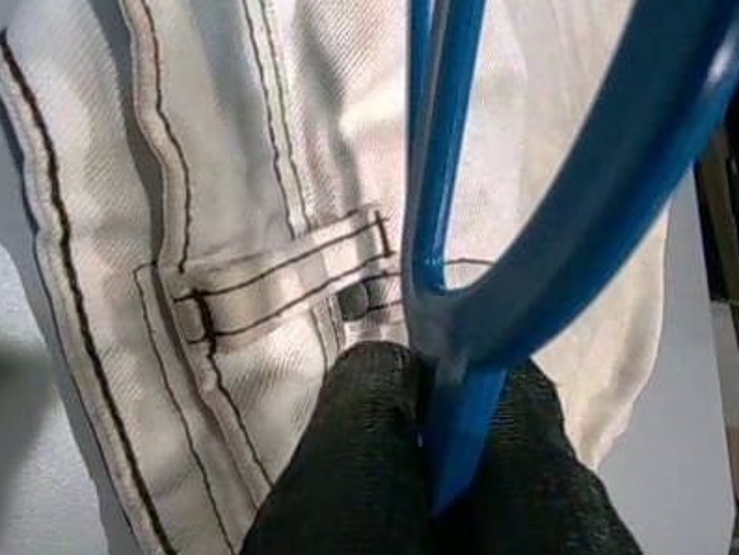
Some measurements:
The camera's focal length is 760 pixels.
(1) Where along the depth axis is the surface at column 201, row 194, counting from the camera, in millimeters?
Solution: roughly 129 mm
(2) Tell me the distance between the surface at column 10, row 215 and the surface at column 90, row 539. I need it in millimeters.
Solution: roughly 51 mm
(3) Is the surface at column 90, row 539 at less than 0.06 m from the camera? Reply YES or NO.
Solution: NO
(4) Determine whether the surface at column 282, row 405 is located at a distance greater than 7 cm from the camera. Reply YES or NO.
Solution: YES
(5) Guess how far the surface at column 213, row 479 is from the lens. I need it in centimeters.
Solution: roughly 12.8 cm
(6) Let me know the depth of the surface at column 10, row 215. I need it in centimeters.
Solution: roughly 10.9 cm
